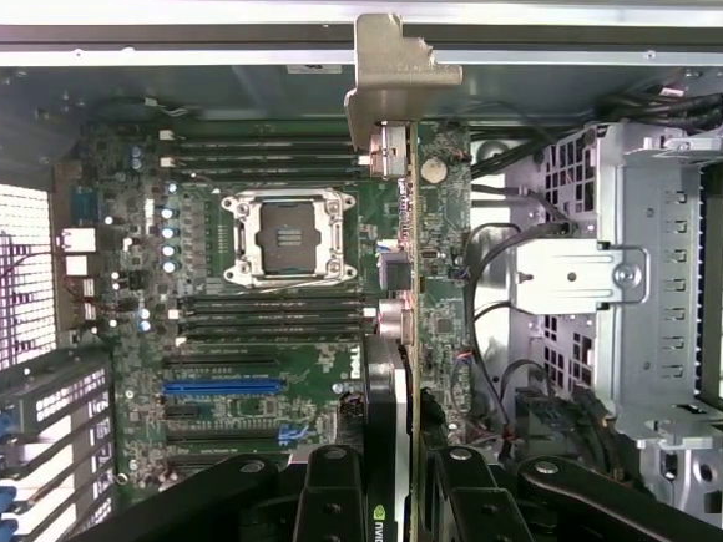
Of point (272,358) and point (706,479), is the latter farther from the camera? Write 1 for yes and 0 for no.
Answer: 0
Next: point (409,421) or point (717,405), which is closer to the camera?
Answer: point (409,421)
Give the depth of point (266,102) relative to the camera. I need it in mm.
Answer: 337
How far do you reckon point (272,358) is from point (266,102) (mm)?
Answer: 190
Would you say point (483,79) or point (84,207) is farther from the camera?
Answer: point (84,207)
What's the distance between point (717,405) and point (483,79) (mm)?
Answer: 250
